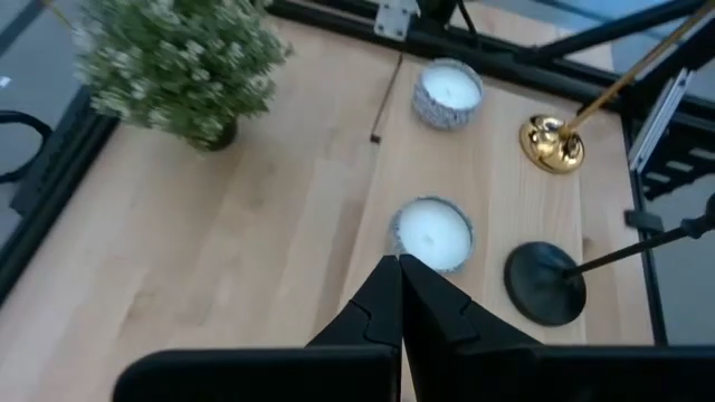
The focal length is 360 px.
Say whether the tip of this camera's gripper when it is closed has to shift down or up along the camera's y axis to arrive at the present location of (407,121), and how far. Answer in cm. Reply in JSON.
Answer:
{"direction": "up", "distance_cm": 9.8}

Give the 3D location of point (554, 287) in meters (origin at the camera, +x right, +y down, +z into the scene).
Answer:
(0.150, 0.064, 0.278)

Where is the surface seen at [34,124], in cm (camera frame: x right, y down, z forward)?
(-106.9, -26.3, 117.2)

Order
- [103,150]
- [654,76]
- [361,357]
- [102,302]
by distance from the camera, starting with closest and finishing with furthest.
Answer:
1. [361,357]
2. [102,302]
3. [103,150]
4. [654,76]

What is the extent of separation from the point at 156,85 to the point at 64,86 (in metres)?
1.54

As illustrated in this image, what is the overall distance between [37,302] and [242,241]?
204 mm

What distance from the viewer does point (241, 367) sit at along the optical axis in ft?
0.12

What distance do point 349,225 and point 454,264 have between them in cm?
20.8

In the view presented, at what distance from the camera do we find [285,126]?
496 millimetres

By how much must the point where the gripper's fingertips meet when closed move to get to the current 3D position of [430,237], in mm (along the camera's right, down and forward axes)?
(42, 5, 156)

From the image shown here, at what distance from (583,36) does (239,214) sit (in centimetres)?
54.5

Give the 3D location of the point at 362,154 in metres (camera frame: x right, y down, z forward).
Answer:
(0.003, -0.068, 0.496)

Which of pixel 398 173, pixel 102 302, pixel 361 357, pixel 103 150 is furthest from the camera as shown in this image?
pixel 103 150

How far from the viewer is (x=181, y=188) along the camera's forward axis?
1.423 feet

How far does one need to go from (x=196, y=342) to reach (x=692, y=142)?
83.0 cm

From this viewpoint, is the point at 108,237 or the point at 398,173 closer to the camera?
the point at 398,173

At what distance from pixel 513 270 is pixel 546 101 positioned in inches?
16.93

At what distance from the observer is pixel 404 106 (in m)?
0.35

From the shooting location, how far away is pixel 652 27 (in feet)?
1.58

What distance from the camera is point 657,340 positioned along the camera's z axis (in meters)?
0.45

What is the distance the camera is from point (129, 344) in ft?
1.17

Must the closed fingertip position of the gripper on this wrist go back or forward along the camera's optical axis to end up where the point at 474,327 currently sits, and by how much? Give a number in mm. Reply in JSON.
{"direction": "back", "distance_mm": 47}

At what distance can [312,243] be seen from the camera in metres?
0.43

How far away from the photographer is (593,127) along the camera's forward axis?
590 millimetres

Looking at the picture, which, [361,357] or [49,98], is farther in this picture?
[49,98]

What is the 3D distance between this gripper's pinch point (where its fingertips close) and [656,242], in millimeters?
188

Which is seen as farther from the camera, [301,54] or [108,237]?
[301,54]
